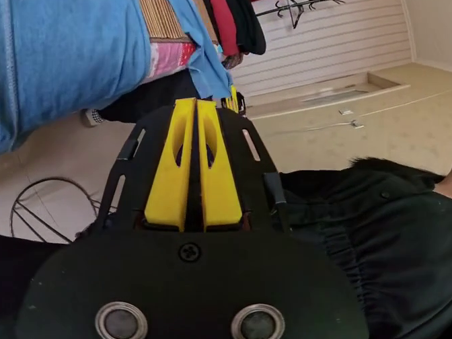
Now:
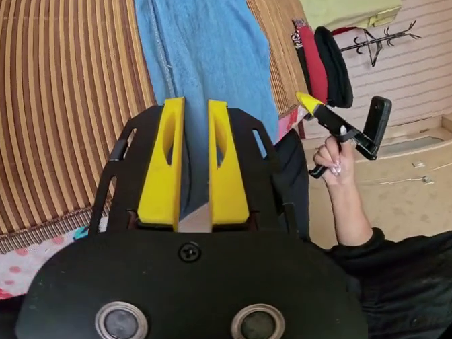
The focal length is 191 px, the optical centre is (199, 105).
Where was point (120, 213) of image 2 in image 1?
on the gripper
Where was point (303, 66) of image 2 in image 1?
[210, 12]
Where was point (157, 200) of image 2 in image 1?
moved
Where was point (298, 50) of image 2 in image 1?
out of view
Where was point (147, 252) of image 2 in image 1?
on the gripper
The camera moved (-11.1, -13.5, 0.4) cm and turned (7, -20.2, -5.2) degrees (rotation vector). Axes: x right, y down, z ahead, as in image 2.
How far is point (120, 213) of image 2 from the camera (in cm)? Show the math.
In image 1: it moves with the camera, so can't triangulate
Depth by eye ~ 6.0 cm
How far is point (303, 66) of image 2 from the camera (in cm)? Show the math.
In image 1: (210, 12)
Lens distortion: too large to triangulate
Depth by eye ~ 85.3 cm
